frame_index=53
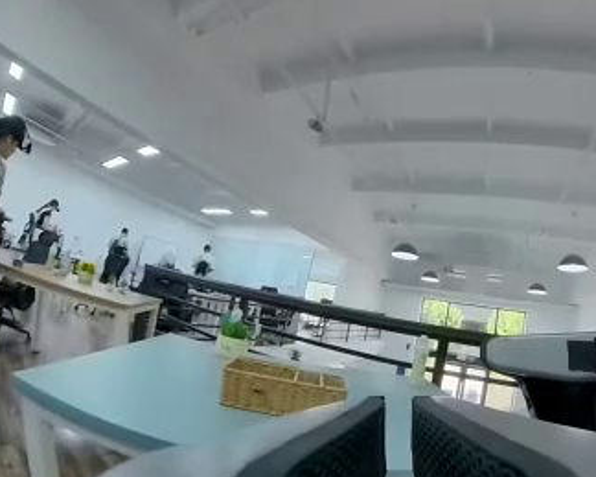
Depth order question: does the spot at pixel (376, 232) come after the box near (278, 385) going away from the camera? yes
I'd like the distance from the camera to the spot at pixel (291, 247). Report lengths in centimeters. 605 cm
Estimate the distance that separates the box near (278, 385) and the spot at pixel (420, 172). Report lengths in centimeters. 467 cm
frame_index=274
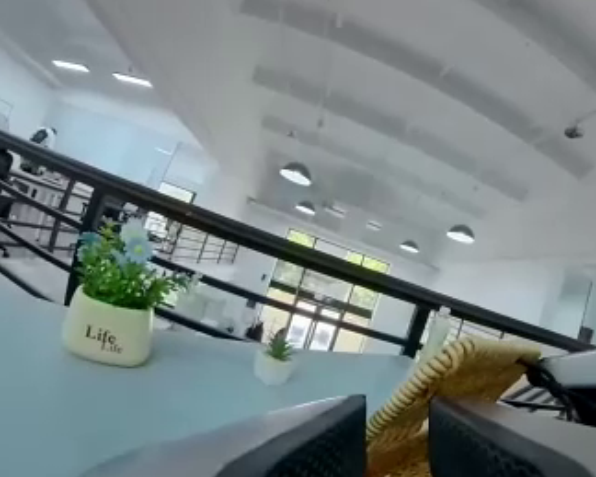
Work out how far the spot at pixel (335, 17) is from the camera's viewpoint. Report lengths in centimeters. 288 cm
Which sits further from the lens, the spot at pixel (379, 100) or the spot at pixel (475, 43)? the spot at pixel (379, 100)
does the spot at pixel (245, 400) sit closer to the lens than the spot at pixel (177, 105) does yes
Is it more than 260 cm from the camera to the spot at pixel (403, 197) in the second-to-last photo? yes
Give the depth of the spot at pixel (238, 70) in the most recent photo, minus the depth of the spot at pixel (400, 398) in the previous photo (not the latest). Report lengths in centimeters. 337 cm
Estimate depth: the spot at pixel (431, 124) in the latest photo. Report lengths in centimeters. 373 cm
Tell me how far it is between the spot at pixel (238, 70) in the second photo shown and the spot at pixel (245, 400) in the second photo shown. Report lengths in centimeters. 478 cm
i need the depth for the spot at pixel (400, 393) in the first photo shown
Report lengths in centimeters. 86 cm
